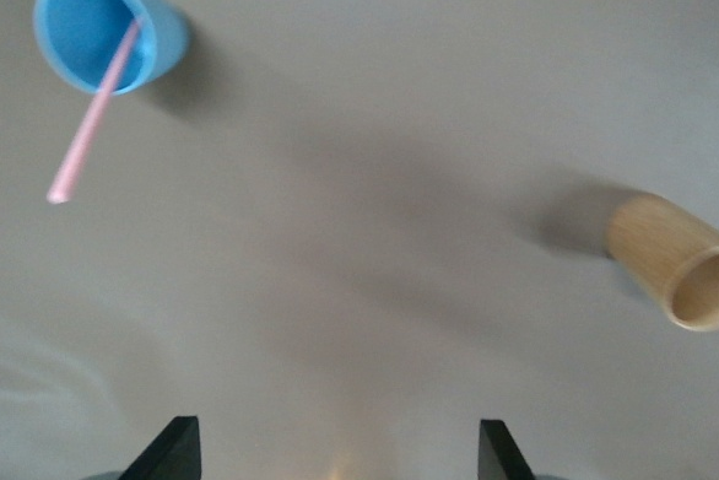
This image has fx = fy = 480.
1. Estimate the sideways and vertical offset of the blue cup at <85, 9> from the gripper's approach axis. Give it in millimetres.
214 to the left, 227 up
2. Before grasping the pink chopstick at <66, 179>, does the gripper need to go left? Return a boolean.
true
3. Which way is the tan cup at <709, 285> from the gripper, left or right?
right
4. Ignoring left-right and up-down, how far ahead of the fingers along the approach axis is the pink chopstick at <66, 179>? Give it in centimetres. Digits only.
14.9
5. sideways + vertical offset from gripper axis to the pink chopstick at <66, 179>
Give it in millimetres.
184 to the left, 92 up
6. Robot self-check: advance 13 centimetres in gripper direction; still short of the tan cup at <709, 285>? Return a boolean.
true
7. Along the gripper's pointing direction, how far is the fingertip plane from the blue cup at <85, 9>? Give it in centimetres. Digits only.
23.3
